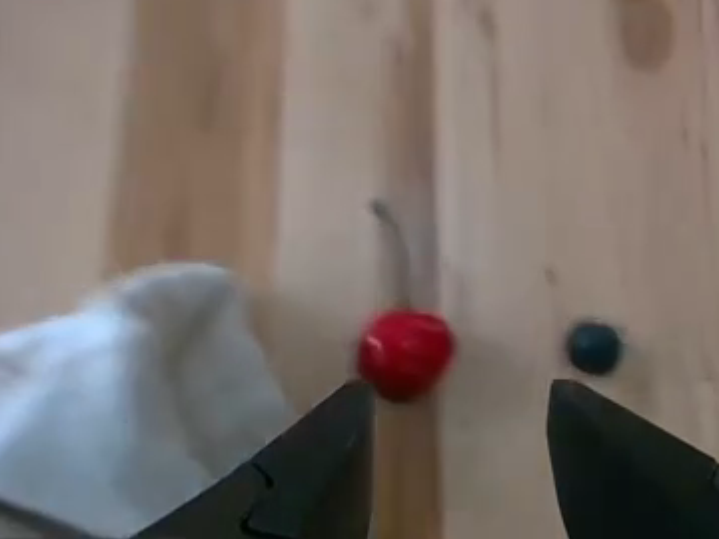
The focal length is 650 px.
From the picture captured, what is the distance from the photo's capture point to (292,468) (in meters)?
0.072

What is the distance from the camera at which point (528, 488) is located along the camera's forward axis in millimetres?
156

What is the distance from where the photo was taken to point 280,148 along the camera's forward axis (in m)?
0.181

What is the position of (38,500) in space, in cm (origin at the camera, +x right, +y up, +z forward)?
(-5.7, -4.1, 11.8)

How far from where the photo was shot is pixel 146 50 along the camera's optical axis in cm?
18.9

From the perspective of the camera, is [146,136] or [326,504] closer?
[326,504]

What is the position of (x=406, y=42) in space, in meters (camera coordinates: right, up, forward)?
(0.014, 0.066, 0.191)

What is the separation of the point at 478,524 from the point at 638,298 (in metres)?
0.073

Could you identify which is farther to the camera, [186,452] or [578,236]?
[578,236]

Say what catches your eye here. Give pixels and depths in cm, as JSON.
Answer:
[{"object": "small dark berry", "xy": [594, 348], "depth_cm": 15.8}, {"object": "tiny red berry", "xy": [404, 352], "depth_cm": 14.8}]

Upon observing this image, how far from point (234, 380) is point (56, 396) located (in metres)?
0.043

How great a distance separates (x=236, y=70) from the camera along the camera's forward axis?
188mm

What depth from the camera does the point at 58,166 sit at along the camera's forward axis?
18.0 cm

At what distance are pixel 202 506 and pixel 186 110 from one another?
0.141 meters

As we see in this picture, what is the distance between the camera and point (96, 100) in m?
0.185

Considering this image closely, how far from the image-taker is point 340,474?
0.074 meters

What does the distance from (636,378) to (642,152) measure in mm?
65

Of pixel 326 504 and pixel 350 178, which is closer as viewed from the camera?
pixel 326 504
